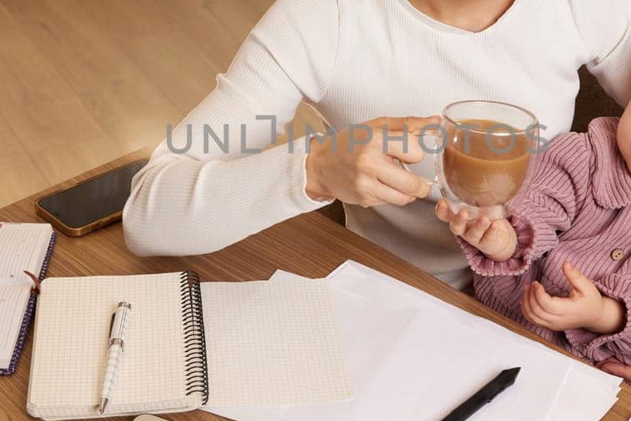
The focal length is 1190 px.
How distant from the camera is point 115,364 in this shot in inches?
44.9

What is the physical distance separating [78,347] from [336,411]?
0.26m

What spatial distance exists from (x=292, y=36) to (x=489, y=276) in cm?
38

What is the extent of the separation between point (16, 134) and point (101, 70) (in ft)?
1.29

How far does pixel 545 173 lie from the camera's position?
4.89 feet

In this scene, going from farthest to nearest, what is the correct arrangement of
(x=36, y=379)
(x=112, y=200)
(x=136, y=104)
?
(x=136, y=104), (x=112, y=200), (x=36, y=379)

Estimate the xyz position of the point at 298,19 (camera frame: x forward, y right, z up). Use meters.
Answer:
(1.46, -0.02, 0.24)

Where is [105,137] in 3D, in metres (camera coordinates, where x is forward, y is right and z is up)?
(3.05, -0.54, 0.19)

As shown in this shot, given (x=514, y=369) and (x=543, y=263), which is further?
(x=543, y=263)

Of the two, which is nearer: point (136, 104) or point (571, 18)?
point (571, 18)

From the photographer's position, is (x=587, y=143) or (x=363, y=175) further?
(x=587, y=143)

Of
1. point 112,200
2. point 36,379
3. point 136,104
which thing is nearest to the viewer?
point 36,379

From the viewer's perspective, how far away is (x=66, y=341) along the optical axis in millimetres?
1181

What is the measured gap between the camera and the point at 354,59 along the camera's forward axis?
1517 mm

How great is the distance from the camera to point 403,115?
155 cm

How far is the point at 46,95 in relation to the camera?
3213 mm

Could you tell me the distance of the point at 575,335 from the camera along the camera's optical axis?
4.62 feet

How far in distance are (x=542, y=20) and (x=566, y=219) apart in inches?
10.7

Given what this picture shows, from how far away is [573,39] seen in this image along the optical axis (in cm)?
157

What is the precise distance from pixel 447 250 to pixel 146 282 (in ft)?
1.60

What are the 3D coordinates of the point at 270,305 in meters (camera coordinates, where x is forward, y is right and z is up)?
(1.25, -0.05, -0.10)

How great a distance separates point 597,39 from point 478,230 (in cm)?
43

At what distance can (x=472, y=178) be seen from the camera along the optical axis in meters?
1.13
